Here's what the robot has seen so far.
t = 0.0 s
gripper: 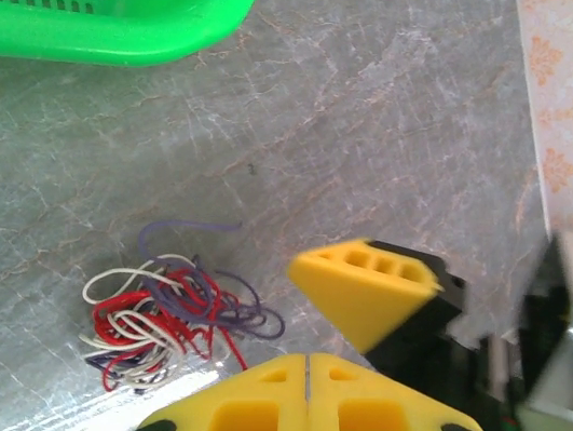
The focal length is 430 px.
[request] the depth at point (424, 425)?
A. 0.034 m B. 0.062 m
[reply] B
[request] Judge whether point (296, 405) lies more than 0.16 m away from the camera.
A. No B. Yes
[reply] A
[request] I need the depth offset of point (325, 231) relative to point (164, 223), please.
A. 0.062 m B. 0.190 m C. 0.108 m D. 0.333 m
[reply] A
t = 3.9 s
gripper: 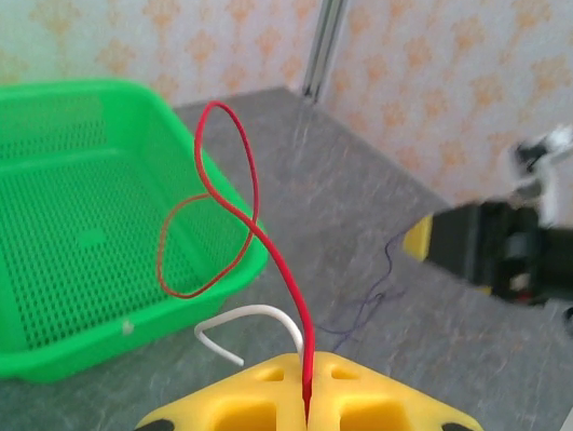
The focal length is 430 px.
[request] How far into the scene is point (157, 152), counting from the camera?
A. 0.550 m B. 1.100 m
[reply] A
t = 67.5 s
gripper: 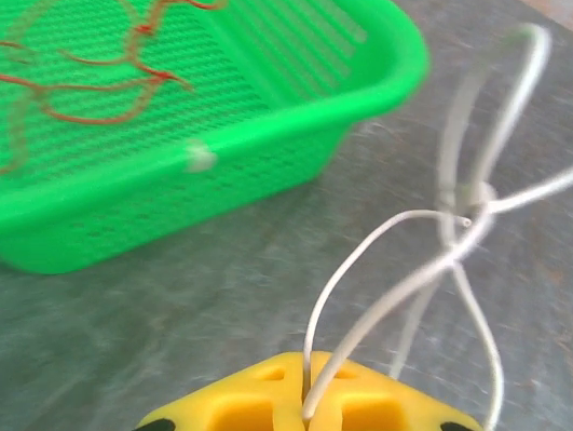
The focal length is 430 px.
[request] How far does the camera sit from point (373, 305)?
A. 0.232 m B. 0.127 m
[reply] A
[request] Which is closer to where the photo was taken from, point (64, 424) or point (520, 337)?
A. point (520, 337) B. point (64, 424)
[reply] B
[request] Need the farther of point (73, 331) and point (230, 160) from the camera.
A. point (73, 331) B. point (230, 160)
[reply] A
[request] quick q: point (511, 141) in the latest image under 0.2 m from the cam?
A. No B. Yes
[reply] A
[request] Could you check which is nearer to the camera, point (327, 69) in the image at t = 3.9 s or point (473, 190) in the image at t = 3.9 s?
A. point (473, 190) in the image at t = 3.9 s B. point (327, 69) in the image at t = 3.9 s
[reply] A
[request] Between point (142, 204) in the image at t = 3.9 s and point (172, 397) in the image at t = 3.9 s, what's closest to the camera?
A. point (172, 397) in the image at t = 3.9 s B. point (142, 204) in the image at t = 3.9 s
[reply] A
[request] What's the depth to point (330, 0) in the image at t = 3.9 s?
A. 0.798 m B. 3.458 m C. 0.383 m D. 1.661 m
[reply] A
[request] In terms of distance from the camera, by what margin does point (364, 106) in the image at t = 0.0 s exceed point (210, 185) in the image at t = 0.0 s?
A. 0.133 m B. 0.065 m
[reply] B
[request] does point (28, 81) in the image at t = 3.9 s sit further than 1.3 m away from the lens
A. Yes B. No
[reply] B
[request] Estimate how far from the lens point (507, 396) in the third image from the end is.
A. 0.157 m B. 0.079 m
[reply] A
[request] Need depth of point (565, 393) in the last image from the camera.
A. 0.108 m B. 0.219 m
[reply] B
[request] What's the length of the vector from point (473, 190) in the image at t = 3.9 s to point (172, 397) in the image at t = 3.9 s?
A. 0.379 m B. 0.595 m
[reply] B
